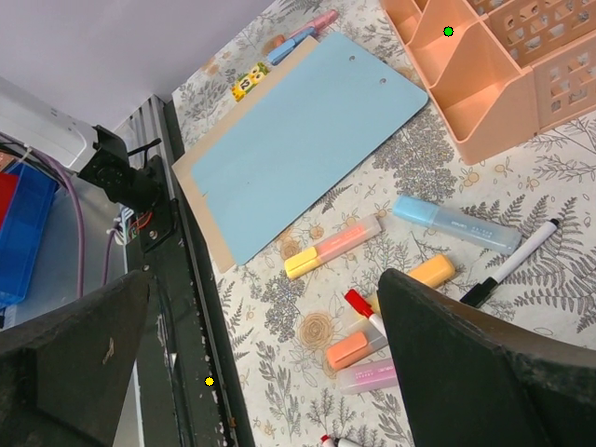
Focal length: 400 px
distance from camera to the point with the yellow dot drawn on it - 46.9cm
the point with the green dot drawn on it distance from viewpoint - 47.4cm
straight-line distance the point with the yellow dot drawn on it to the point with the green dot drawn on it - 49.3cm
